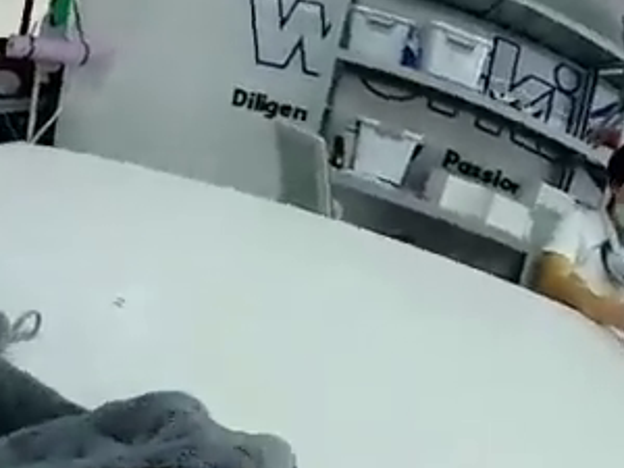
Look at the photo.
Looking from the camera, how much further away is point column 19, row 15 than point column 57, row 9 in cm? Round it.
Answer: 86
Do you think the bench at pixel column 435, row 379 or point column 531, row 452 is closer to the camera?
Answer: point column 531, row 452
how much deeper in the frame is point column 566, row 419 than point column 294, row 410
(in cm) Round it.
Answer: 10
Looking at this photo, what's the depth of point column 163, row 19 in cm? Round it.
Answer: 236
Looking at this photo, what's the depth of point column 265, row 105 in cm? Round it.
Answer: 252
What's the length of the vector from point column 57, row 9 to the bench at pixel column 435, row 379 in cm? Round it.
Answer: 250
how far away is point column 531, row 452 from point column 566, row 419
(in cm) Round it.
Answer: 12
